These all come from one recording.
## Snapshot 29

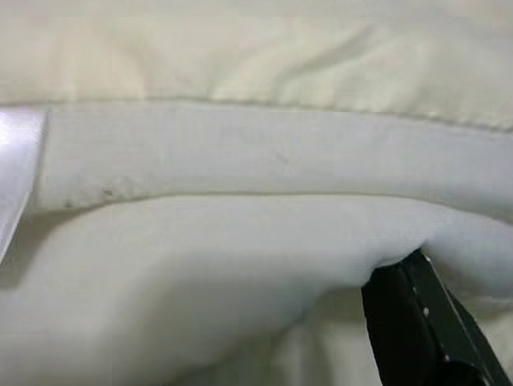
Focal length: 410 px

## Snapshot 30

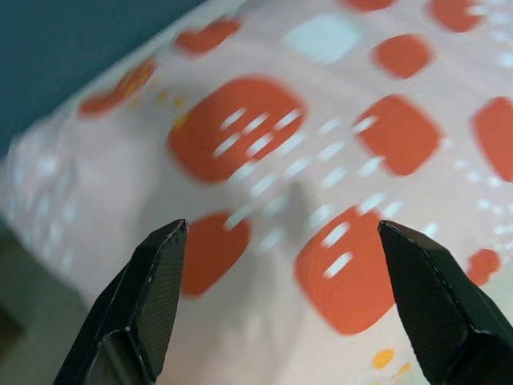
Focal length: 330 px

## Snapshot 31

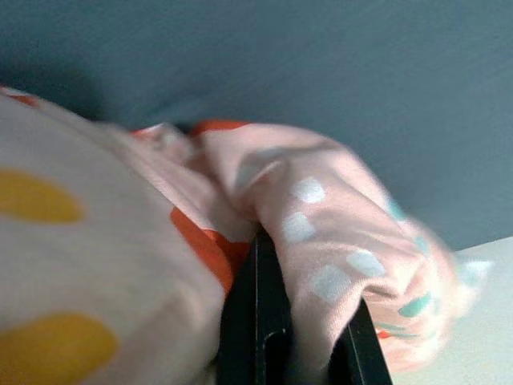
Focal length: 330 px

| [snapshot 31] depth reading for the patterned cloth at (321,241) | 7.5cm |
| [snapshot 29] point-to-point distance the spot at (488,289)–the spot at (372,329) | 3.7cm |
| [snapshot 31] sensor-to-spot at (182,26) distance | 12.3cm |
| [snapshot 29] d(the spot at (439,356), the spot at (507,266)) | 4.2cm |
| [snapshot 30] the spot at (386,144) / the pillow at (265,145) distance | 7.2cm |
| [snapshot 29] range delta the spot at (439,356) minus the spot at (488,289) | -3.0cm |
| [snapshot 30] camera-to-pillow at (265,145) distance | 18.9cm |
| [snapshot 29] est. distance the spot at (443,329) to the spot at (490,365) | 0.9cm |
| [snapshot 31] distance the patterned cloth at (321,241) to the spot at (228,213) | 3.7cm |
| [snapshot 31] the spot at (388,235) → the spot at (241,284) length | 4.1cm |
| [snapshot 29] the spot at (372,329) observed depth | 8.4cm |
